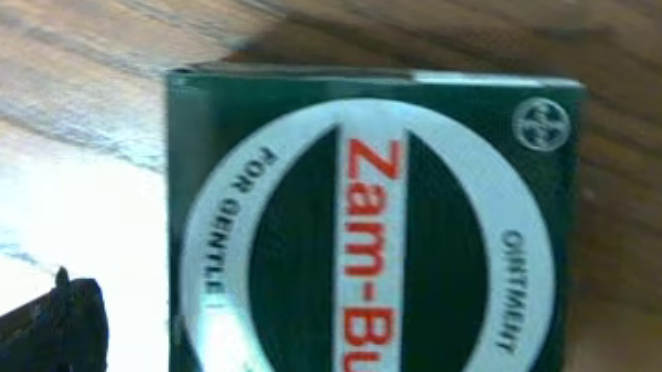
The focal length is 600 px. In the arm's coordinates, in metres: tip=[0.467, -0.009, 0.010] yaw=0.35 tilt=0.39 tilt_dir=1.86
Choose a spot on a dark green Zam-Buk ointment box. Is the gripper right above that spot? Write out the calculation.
Dark green Zam-Buk ointment box: at (367, 248)
Spot straight below the gripper: (396, 332)
Error right in the image ≈ -0.004 m
Error up in the image ≈ 0.015 m
Image right, in the arm's axes = (cos(yaw), sin(yaw)) = (cos(0.35), sin(0.35)) = (0.939, 0.343)
Image up, in the arm's axes = (-sin(yaw), cos(yaw)) = (-0.343, 0.939)
Move = error right * image right + error up * image up = -0.004 * (0.939, 0.343) + 0.015 * (-0.343, 0.939) = (-0.009, 0.013) m
Goal = tip + move = (0.467, -0.009) + (-0.009, 0.013) = (0.458, 0.004) m
Distance to move = sqrt((-0.009)^2 + 0.013^2) = 0.016 m
Lined up (within 0.02 m)? 0.016 < 0.02, so yes
